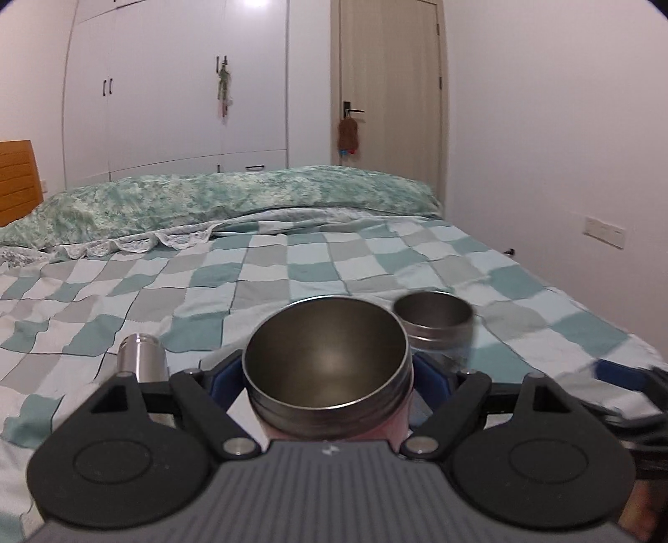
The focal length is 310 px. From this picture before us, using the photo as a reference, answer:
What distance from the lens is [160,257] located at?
2.324ft

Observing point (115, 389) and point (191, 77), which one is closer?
point (115, 389)

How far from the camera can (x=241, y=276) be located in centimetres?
59.2

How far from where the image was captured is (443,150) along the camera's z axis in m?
2.176

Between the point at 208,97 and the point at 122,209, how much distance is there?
4.061 ft

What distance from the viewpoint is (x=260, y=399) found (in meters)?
0.112

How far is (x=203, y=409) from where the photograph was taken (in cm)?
7.3

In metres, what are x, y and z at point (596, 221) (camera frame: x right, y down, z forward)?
(1.255, -0.272, 1.070)

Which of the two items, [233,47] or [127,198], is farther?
[233,47]

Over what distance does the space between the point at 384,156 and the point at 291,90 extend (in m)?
0.807

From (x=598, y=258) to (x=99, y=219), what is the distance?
208.0 centimetres

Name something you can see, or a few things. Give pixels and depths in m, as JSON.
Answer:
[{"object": "small steel cylinder", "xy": [140, 353], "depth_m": 0.281}, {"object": "green duvet roll", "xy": [217, 201], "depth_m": 0.897}, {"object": "pink steel-lined cup", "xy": [327, 359], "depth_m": 0.157}, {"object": "checked bed cover", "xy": [292, 267], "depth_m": 0.647}]

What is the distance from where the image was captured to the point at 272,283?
56.9cm

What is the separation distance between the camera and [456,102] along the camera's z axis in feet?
6.459

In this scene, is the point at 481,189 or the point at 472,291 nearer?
the point at 472,291

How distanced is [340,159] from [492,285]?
68.65 inches

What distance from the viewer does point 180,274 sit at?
60.6 cm

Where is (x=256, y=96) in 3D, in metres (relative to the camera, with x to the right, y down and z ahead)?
(-0.499, -1.194, 1.758)
